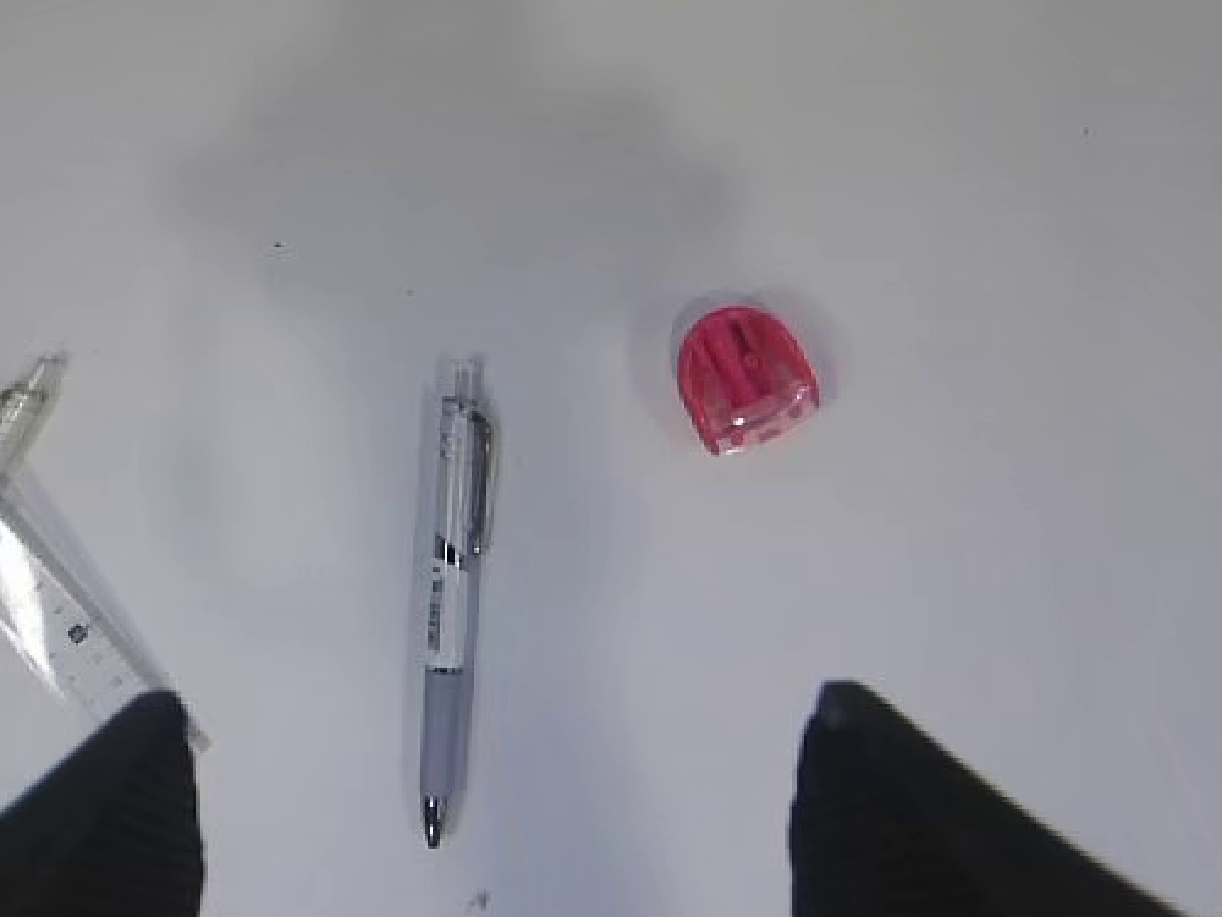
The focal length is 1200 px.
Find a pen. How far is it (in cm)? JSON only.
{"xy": [463, 424], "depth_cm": 36.9}
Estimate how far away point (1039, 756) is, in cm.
35.1
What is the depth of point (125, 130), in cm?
39.8
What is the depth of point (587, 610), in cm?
37.2
